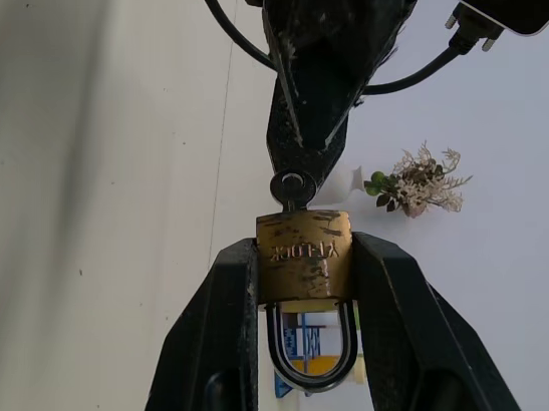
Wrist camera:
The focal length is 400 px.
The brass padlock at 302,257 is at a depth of 9 centimeters.
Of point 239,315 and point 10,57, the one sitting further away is point 10,57.
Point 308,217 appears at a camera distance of 10 centimeters.
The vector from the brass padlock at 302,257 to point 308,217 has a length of 1 centimeter.
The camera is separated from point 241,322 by 7 centimeters.
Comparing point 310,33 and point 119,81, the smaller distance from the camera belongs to point 310,33.
